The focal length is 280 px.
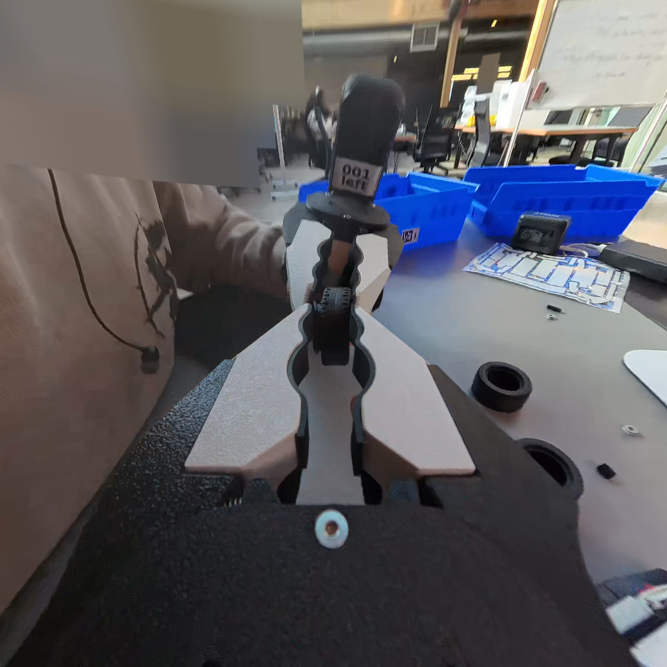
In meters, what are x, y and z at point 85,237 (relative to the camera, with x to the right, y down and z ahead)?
(-0.170, -0.066, 0.192)

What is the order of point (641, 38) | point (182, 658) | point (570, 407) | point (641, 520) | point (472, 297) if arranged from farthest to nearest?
point (641, 38) → point (472, 297) → point (570, 407) → point (641, 520) → point (182, 658)

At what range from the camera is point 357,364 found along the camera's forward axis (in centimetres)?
10.8

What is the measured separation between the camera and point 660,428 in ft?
0.74

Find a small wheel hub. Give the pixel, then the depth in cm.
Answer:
(334,297), 14.0 cm

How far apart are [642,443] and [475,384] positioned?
0.400 ft

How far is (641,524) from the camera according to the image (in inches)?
6.85

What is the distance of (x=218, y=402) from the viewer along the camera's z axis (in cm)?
7.9

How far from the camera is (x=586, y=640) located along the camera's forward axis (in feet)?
0.13

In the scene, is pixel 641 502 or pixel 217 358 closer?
pixel 641 502

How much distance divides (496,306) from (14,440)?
1.502 ft

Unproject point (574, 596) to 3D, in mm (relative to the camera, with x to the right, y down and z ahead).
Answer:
(39, 43, 45)

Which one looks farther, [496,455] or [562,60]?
[562,60]

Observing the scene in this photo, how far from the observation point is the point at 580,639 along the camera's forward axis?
0.128 ft

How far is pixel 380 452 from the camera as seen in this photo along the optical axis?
0.07 metres

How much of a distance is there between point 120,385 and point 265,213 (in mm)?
3710

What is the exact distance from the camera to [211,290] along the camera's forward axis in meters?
0.39

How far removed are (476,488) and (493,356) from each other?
0.905 feet
